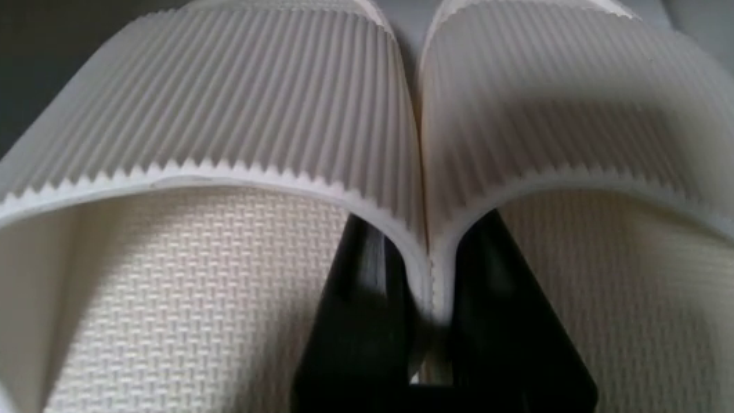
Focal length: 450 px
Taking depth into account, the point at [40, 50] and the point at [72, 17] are 0.02 metres apart.
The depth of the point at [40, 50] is 0.18 metres.
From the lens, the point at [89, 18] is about 0.19 metres away.
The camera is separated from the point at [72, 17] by 0.19 metres.
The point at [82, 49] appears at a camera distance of 0.18 metres.
